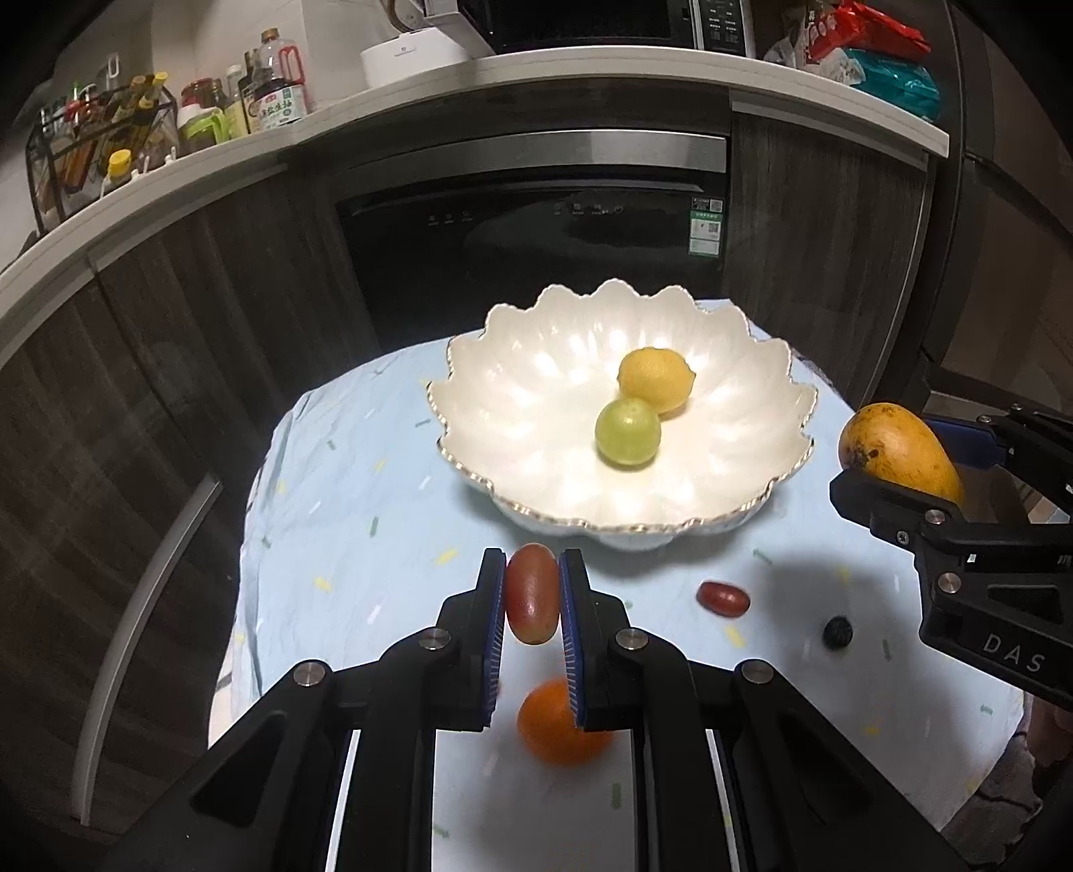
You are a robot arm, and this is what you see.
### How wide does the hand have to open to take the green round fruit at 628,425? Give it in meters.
0.046 meters.

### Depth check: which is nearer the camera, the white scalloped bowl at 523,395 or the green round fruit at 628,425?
The green round fruit.

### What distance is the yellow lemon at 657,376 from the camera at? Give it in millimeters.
295 millimeters.

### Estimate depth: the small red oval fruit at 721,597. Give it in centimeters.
21.2 centimeters.

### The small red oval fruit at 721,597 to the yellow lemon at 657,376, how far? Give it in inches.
6.5 inches.

